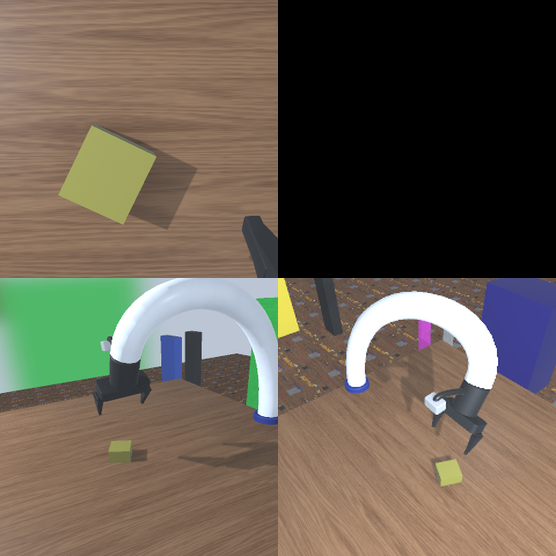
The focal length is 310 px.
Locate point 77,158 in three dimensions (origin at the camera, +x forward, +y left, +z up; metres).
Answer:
(0.241, 0.047, -0.015)

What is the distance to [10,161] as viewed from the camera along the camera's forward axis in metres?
0.272

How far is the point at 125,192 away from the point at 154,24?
14.4cm

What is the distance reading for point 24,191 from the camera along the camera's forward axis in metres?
0.274

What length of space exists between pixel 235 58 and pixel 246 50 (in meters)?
0.012

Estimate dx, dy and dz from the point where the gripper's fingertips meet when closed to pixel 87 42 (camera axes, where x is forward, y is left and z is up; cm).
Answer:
(12.9, 3.6, 12.0)

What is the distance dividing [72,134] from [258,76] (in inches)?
6.72

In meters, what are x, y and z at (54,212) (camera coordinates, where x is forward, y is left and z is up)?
(0.276, 0.074, -0.064)

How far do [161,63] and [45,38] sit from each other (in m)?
0.100

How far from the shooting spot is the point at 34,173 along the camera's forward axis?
0.273m

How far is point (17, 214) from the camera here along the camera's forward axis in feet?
0.904

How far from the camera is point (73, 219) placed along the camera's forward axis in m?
0.277

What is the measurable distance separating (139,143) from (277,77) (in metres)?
0.136

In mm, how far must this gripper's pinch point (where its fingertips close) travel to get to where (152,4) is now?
201

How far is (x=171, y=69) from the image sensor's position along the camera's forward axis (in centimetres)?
27.1

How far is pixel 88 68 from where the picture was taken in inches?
10.58

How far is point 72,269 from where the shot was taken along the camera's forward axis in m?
0.281

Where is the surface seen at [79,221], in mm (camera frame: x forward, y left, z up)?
(278, 52, -72)

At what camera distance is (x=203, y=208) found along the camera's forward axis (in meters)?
0.281

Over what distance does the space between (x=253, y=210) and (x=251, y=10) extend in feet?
0.583
